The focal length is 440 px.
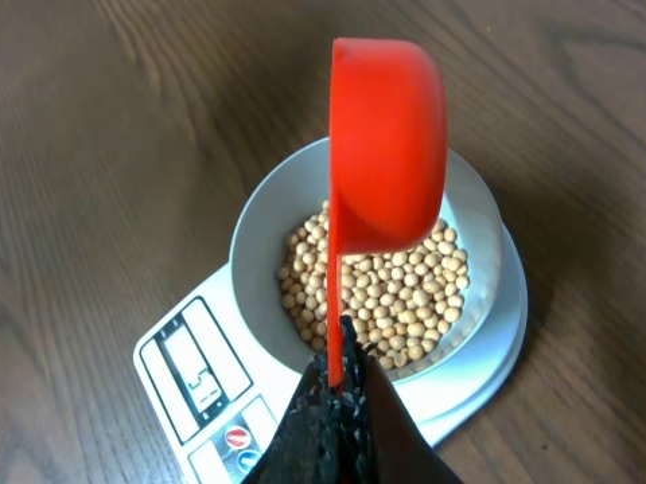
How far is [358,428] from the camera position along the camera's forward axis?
70 mm

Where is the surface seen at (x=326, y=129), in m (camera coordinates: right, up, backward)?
(0.003, 0.084, -0.324)

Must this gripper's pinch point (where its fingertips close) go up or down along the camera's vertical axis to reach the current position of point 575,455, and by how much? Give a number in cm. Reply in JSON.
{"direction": "down", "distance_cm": 6.9}

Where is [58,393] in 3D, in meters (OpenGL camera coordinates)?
(-0.179, -0.102, -0.297)

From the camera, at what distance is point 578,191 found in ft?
0.841

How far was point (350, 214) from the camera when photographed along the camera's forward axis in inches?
4.11

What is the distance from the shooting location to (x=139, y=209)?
1.122 feet

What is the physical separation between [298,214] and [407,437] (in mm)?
177

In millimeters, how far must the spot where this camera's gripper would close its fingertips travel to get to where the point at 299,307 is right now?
128

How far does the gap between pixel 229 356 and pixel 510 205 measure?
7.51 inches

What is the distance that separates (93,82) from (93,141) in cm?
7.6

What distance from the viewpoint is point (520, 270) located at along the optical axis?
0.214 metres

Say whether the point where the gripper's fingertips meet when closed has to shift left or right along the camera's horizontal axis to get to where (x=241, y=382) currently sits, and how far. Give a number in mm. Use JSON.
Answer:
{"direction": "left", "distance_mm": 47}

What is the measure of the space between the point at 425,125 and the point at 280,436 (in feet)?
0.246

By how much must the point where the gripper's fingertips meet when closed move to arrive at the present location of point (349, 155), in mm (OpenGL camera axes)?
(5, 54, -6)

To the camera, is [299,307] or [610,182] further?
[610,182]

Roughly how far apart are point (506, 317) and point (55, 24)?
1.780ft

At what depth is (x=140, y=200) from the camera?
0.345 meters

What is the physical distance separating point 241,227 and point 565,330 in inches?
6.99

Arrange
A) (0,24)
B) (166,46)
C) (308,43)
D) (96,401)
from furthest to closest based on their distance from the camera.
(0,24) → (166,46) → (308,43) → (96,401)

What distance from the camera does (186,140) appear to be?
1.174ft

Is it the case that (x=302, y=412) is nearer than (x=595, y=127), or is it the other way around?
(x=302, y=412)

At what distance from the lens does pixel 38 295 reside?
336 mm

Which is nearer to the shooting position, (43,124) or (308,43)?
(308,43)

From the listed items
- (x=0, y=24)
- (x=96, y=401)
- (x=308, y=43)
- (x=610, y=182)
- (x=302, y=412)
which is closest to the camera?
(x=302, y=412)

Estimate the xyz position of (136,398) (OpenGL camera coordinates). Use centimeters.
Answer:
(-11.9, -10.0, -28.0)

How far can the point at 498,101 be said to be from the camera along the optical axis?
29.5cm
